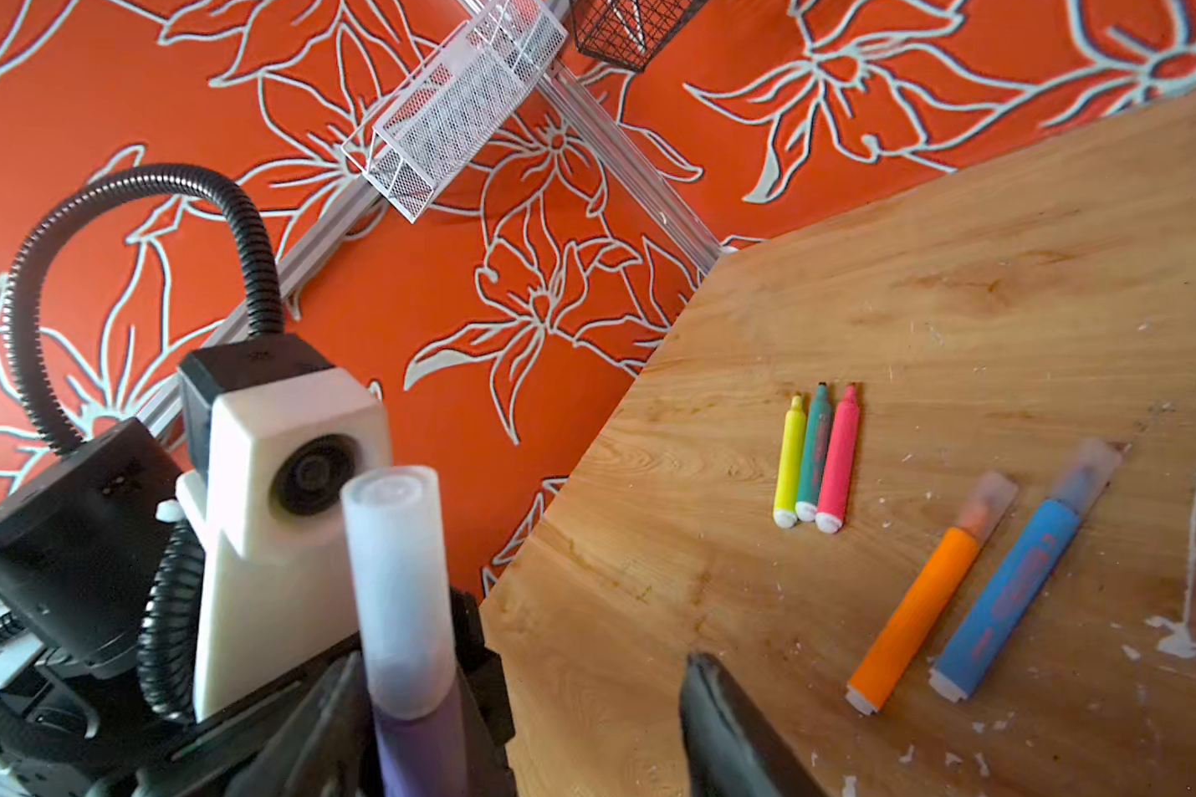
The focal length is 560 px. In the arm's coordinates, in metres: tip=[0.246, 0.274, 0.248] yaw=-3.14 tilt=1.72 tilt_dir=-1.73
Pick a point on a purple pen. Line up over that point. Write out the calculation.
Purple pen: at (419, 773)
Spot straight below the gripper: (518, 683)
Gap right in the picture: about -0.021 m
Gap up in the picture: about -0.004 m
Picture right, in the arm's axes = (cos(yaw), sin(yaw)) = (cos(-3.14), sin(-3.14)) = (-1.000, -0.002)
Picture up, in the arm's axes = (-sin(yaw), cos(yaw)) = (0.002, -1.000)
Move = gap right * picture right + gap up * picture up = -0.021 * (-1.000, -0.002) + (-0.004) * (0.002, -1.000) = (0.021, 0.004) m
Target = tip + move = (0.246, 0.274) + (0.021, 0.004) = (0.267, 0.278) m
Length of the move = sqrt(0.021^2 + 0.004^2) = 0.021 m
Already lined up (within 0.02 m)? 0.021 >= 0.02, so no
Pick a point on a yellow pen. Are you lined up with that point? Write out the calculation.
Yellow pen: at (791, 459)
Spot straight below the gripper: (518, 683)
Gap right in the picture: about 0.070 m
Gap up in the picture: about 0.304 m
Picture right, in the arm's axes = (cos(yaw), sin(yaw)) = (cos(-3.14), sin(-3.14)) = (-1.000, -0.002)
Picture up, in the arm's axes = (-sin(yaw), cos(yaw)) = (0.002, -1.000)
Move = gap right * picture right + gap up * picture up = 0.070 * (-1.000, -0.002) + 0.304 * (0.002, -1.000) = (-0.069, -0.304) m
Target = tip + move = (0.246, 0.274) + (-0.069, -0.304) = (0.177, -0.030) m
Length of the move = sqrt((-0.069)^2 + (-0.304)^2) = 0.312 m
Lined up (within 0.02 m)? 0.312 >= 0.02, so no
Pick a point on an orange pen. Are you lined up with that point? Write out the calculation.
Orange pen: at (914, 615)
Spot straight below the gripper: (518, 683)
Gap right in the picture: about 0.055 m
Gap up in the picture: about 0.159 m
Picture right, in the arm's axes = (cos(yaw), sin(yaw)) = (cos(-3.14), sin(-3.14)) = (-1.000, -0.002)
Picture up, in the arm's axes = (-sin(yaw), cos(yaw)) = (0.002, -1.000)
Move = gap right * picture right + gap up * picture up = 0.055 * (-1.000, -0.002) + 0.159 * (0.002, -1.000) = (-0.055, -0.159) m
Target = tip + move = (0.246, 0.274) + (-0.055, -0.159) = (0.191, 0.115) m
Length of the move = sqrt((-0.055)^2 + (-0.159)^2) = 0.168 m
Lined up (within 0.02 m)? 0.168 >= 0.02, so no
